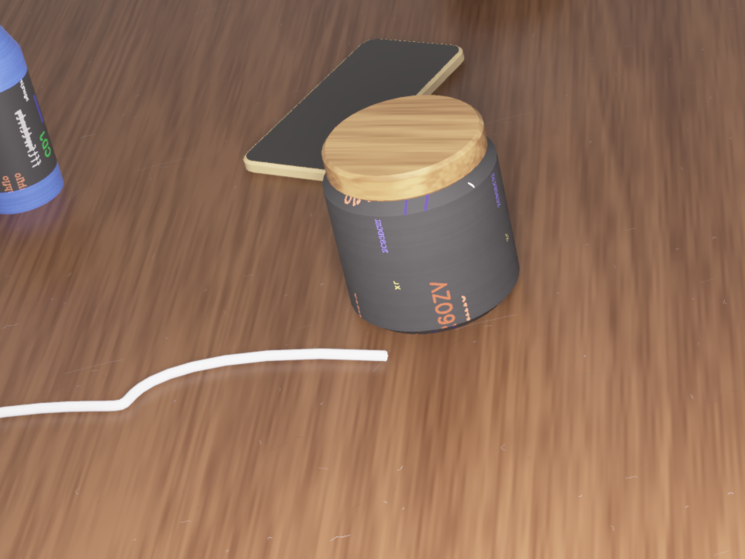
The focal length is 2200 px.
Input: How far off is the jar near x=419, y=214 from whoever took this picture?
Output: 1.07 m
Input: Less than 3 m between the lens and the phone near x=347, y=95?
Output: yes
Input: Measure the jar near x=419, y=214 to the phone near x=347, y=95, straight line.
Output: 0.28 m
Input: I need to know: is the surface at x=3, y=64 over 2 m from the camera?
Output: no
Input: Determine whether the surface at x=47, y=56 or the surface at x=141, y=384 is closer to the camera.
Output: the surface at x=141, y=384
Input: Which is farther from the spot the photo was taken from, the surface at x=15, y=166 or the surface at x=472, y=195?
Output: the surface at x=15, y=166
